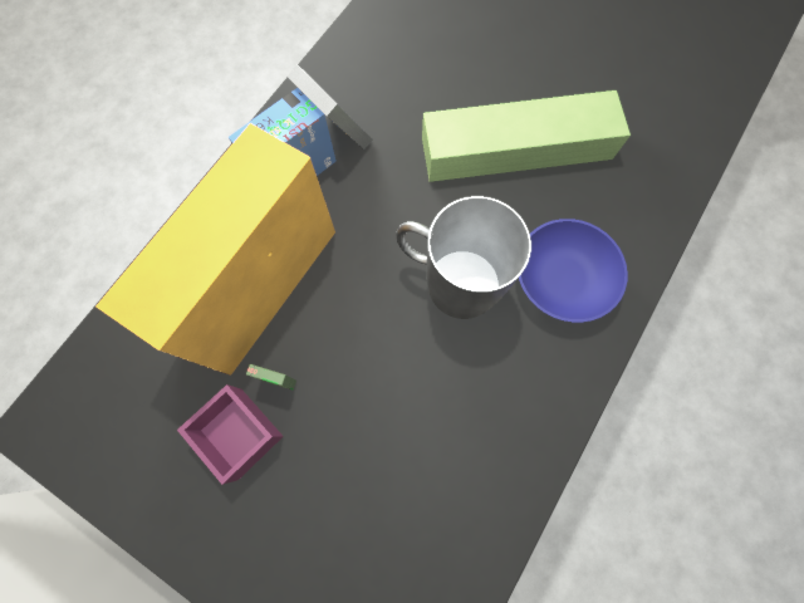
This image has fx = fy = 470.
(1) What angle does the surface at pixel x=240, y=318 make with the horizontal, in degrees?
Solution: 90
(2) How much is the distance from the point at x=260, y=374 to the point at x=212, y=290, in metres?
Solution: 0.11
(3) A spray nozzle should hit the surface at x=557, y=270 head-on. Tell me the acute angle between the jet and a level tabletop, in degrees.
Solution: 90
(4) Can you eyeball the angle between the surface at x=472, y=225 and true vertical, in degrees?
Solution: 2
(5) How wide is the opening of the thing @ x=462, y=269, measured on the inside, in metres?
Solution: 0.09
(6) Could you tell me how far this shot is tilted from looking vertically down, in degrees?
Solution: 16
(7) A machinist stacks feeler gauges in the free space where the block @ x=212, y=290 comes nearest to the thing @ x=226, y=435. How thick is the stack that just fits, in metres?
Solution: 0.02
